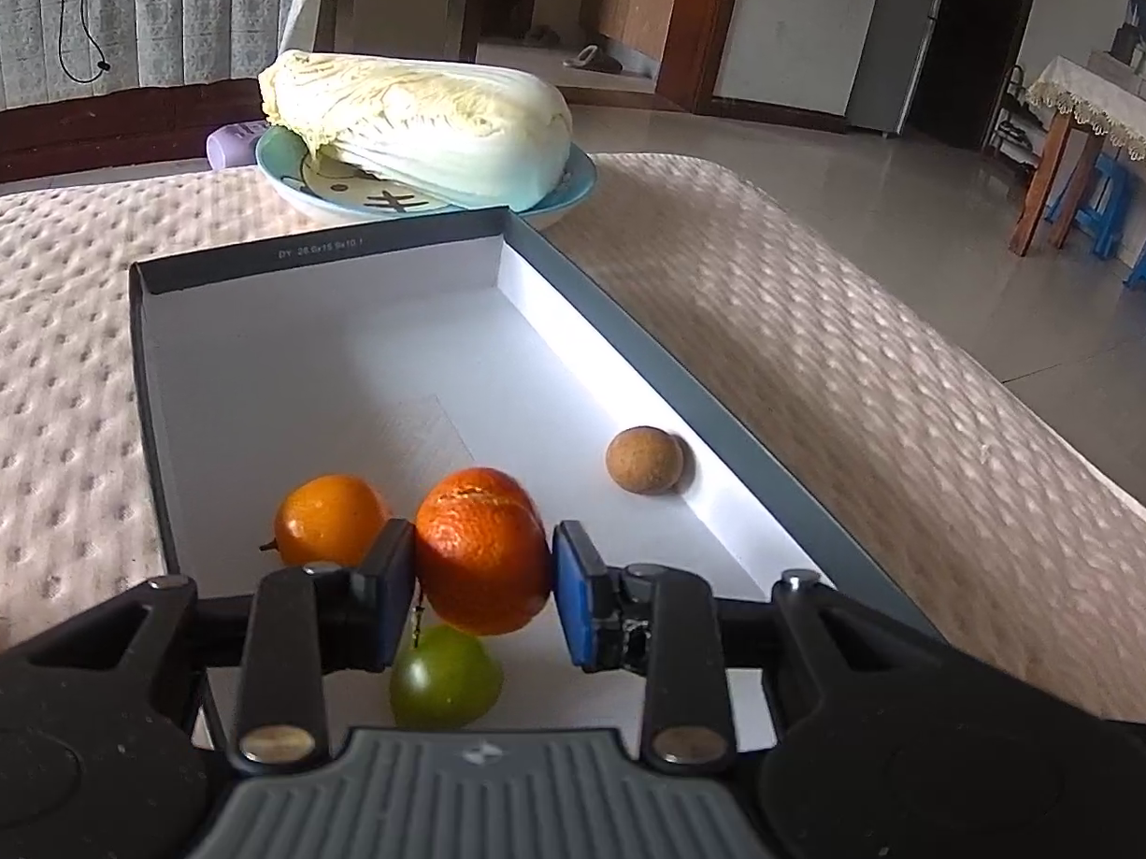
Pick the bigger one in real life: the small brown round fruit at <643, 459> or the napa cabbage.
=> napa cabbage
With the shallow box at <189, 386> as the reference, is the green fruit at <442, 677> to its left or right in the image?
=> right
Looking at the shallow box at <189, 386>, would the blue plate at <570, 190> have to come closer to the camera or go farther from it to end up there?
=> closer
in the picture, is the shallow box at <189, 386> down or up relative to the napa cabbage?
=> down
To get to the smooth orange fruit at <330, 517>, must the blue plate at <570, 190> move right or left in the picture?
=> left
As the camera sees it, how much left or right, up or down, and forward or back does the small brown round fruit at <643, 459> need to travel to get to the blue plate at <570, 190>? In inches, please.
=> left by 0.2, then up by 5.2, then forward by 6.3
